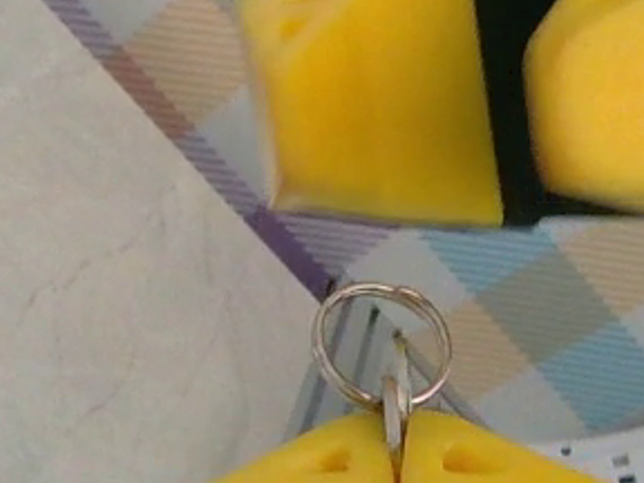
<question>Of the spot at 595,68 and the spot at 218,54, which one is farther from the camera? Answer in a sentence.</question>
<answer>The spot at 218,54 lies farther out.</answer>
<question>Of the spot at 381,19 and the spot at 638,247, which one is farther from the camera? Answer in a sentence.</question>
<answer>The spot at 638,247 lies farther out.</answer>
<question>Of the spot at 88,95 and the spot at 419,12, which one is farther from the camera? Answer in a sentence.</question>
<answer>The spot at 88,95 lies farther out.</answer>
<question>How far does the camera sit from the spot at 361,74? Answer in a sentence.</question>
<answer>The camera is 11.0 centimetres from the spot at 361,74.</answer>
